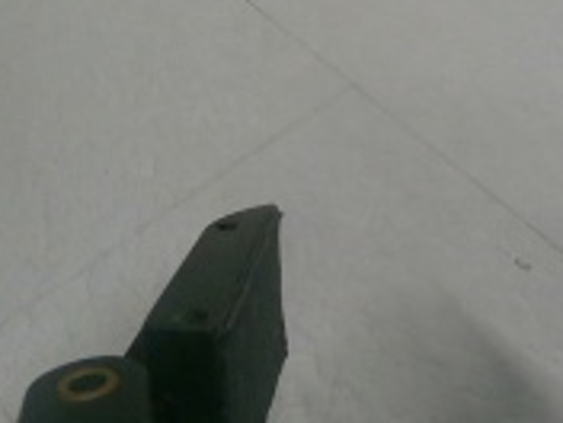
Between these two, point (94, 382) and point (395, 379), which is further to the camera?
point (395, 379)

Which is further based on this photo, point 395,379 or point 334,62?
point 334,62

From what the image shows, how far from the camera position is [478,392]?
0.12m

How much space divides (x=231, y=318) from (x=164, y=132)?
0.08m

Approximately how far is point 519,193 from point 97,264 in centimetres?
8.4

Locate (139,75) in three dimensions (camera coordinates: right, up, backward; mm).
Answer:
(-30, 30, -158)

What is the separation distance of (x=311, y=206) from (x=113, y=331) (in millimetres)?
43

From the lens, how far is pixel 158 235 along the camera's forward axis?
13.5cm

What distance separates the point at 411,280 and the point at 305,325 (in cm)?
2.2

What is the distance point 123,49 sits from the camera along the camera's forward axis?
0.534ft

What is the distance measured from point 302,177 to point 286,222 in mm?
11

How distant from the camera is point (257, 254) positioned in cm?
8.6

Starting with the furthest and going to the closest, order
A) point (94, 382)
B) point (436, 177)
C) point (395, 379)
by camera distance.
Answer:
point (436, 177), point (395, 379), point (94, 382)

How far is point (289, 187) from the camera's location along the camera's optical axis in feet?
0.46

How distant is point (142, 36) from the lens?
165 millimetres

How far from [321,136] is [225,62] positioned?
3.0cm

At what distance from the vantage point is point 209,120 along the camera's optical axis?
0.15 meters

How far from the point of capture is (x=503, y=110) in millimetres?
153

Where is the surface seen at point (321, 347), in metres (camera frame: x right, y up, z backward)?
(0.007, -0.024, -0.122)

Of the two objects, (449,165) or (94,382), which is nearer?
(94,382)

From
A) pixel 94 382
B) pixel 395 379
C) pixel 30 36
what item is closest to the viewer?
pixel 94 382

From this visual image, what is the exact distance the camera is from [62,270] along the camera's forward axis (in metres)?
0.13

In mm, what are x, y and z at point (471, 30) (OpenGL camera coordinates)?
(47, 45, -168)
